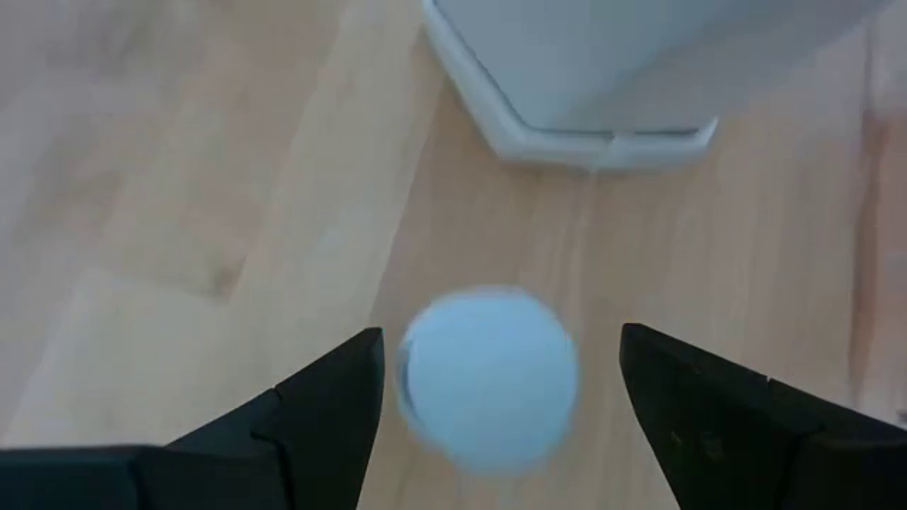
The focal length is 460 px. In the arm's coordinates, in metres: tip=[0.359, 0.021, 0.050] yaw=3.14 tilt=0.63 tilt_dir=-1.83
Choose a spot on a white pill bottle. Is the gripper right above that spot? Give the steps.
White pill bottle: pixel (488, 381)
Where the gripper would land: (499, 339)
Gap right in the picture: about -0.007 m
Gap up in the picture: about -0.010 m
Picture right, in the arm's axes = (cos(yaw), sin(yaw)) = (cos(3.14), sin(3.14)) = (-1.000, 0.002)
Picture up, in the arm's axes = (-sin(yaw), cos(yaw)) = (-0.002, -1.000)
Move = gap right * picture right + gap up * picture up = -0.007 * (-1.000, 0.002) + (-0.010) * (-0.002, -1.000) = (0.007, 0.010) m
Target = tip + move = (0.359, 0.021) + (0.007, 0.010) = (0.366, 0.031) m
Distance to move = sqrt(0.007^2 + 0.010^2) = 0.012 m
Lined up (within 0.02 m)? 0.012 < 0.02, so yes
